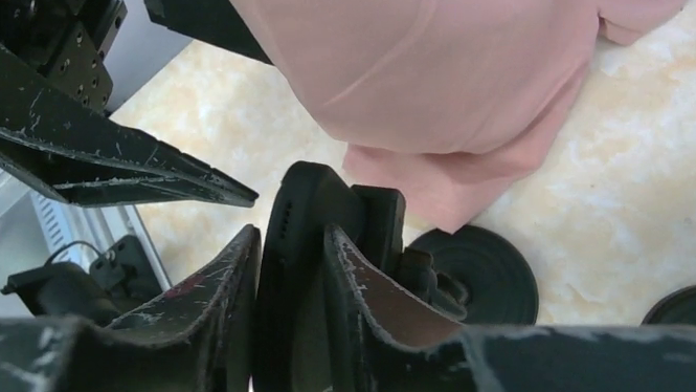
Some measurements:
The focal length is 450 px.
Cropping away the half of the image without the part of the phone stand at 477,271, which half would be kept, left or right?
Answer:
right
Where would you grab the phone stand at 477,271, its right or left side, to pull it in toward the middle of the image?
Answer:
left
